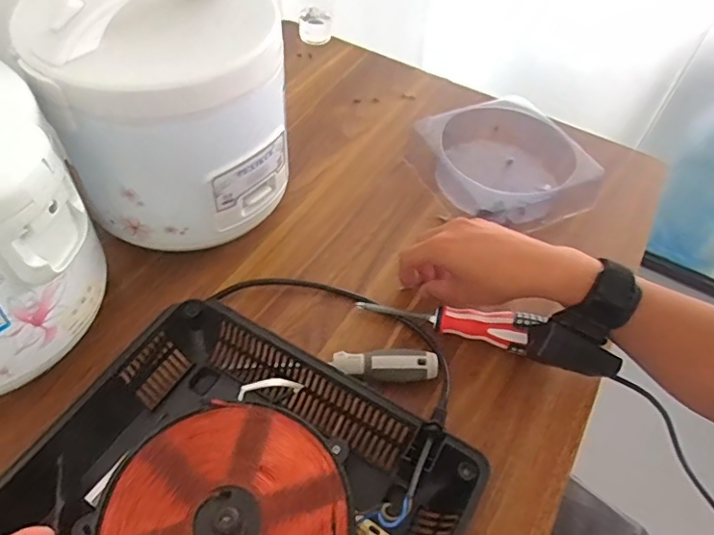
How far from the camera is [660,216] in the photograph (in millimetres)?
1496

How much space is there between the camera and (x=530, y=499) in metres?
0.420

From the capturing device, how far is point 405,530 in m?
0.376

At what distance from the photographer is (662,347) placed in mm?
421

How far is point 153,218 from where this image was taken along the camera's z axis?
1.568 feet

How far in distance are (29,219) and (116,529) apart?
0.199 m

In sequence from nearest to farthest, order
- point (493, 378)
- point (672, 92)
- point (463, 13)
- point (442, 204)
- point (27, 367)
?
point (27, 367), point (493, 378), point (442, 204), point (672, 92), point (463, 13)

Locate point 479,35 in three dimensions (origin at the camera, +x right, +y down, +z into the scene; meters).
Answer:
(0.335, -0.635, 1.474)

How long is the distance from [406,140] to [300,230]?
0.214m

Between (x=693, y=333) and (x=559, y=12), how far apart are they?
1.088m

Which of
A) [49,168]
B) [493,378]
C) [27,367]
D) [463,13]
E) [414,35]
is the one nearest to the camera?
[49,168]

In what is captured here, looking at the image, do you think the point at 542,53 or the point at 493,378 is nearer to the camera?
the point at 493,378

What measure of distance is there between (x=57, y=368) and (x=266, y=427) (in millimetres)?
201

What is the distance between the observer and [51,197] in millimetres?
348

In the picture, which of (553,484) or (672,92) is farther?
(672,92)

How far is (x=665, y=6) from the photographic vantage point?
43.06 inches

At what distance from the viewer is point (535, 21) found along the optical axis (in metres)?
1.325

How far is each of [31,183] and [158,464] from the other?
0.643 feet

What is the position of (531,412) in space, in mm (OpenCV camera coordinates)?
(150, 124, 464)

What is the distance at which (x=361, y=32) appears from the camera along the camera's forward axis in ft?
5.299

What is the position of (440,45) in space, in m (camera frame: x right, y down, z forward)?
(0.243, -0.648, 1.576)

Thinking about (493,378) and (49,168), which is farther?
(493,378)

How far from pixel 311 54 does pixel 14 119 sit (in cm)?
55.1
